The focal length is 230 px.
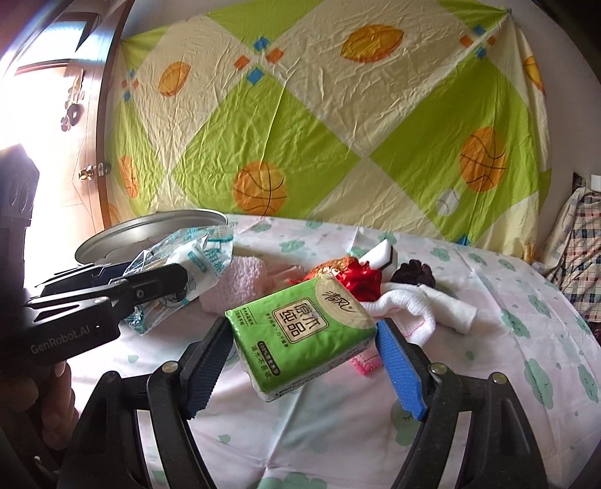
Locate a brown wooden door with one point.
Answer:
[81, 124]

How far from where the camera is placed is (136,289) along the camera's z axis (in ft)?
0.34

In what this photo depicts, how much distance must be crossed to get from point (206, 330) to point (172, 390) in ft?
0.53

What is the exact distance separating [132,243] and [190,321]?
29.3 cm

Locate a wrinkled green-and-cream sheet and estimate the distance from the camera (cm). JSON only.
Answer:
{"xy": [319, 124], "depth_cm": 44.4}

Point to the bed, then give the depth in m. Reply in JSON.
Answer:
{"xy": [488, 339], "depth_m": 0.186}

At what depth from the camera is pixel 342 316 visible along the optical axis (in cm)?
11.4

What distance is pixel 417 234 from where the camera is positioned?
505 mm

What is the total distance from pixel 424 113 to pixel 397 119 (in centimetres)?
6.7

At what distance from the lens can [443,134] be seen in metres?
0.39

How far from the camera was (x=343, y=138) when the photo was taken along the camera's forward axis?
44.8 cm

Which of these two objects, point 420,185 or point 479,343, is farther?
point 420,185

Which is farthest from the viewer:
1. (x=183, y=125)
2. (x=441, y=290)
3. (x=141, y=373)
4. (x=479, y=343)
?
(x=183, y=125)

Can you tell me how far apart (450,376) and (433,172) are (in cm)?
50.7

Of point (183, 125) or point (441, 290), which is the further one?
point (183, 125)

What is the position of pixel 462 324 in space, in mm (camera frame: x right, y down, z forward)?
(169, 68, 194)

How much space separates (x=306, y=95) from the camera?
0.42 metres

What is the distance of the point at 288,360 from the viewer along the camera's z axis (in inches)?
3.74

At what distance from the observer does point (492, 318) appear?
21.8cm

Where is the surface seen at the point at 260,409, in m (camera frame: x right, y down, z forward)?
(-0.030, 0.106, 0.137)
